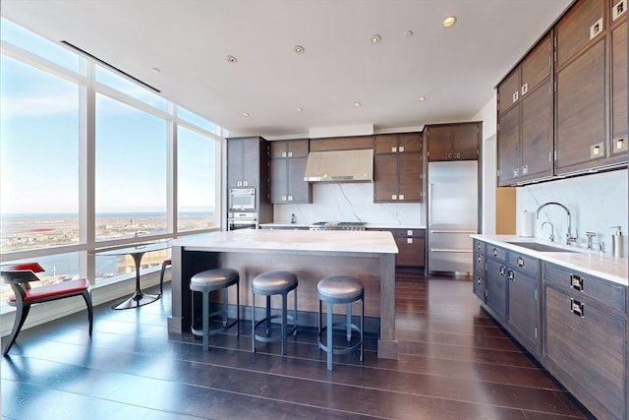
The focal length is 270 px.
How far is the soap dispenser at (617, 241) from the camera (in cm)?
195.5
